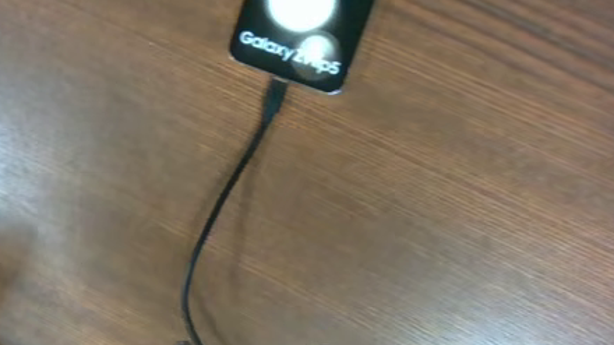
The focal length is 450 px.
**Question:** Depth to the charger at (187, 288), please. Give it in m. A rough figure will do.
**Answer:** 0.28

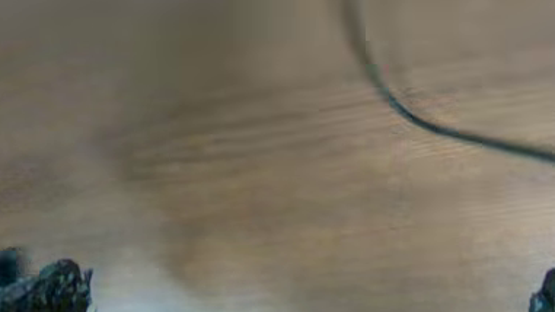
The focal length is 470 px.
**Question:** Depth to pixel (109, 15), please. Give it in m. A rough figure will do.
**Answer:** 0.42

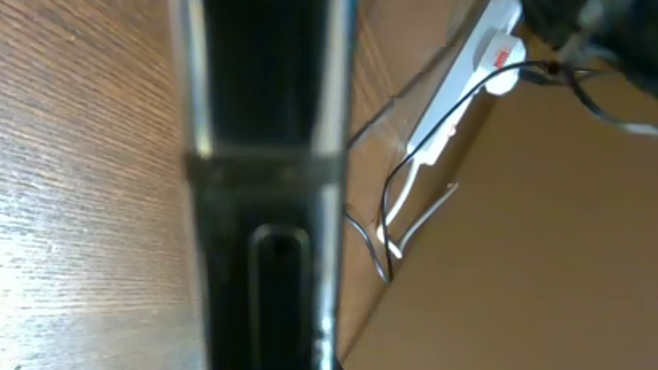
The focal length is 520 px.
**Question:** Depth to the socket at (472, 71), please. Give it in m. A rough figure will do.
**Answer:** 0.55

